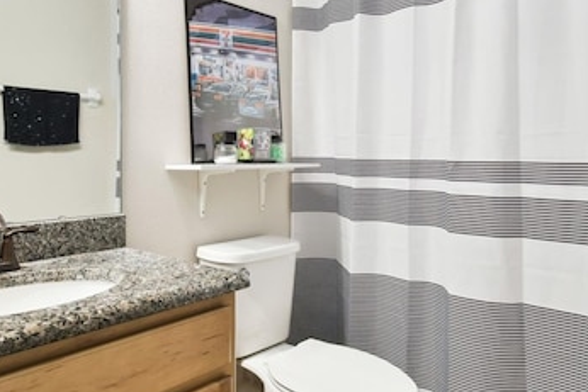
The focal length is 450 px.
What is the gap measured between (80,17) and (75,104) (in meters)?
0.26

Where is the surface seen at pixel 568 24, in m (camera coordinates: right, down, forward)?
(0.82, -0.52, 1.35)

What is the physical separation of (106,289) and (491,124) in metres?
1.24

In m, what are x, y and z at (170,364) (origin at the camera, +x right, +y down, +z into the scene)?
(-0.25, 0.34, 0.93)

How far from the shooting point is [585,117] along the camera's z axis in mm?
1335

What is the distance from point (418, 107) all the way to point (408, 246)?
1.71 ft

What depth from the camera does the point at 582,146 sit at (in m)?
1.35

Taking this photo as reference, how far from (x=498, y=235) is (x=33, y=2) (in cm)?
155

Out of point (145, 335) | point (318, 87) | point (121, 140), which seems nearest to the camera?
point (145, 335)

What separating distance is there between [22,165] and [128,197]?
12.2 inches

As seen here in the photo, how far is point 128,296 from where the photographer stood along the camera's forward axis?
2.87 ft

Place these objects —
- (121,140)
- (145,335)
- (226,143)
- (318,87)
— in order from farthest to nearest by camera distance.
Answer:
1. (318,87)
2. (226,143)
3. (121,140)
4. (145,335)

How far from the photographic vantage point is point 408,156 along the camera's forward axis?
1692 mm

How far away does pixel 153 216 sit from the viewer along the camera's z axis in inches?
58.2

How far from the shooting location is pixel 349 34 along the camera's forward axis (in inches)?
72.2

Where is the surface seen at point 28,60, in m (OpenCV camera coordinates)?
(-0.73, -0.37, 1.19)

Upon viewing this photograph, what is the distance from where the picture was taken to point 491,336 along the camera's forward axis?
1508 millimetres

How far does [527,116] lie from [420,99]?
14.7 inches

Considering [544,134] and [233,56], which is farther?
[233,56]

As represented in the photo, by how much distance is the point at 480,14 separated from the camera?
1478mm

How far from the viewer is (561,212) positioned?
139 centimetres

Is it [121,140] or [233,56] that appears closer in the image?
[121,140]

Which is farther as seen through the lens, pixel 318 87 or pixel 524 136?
pixel 318 87
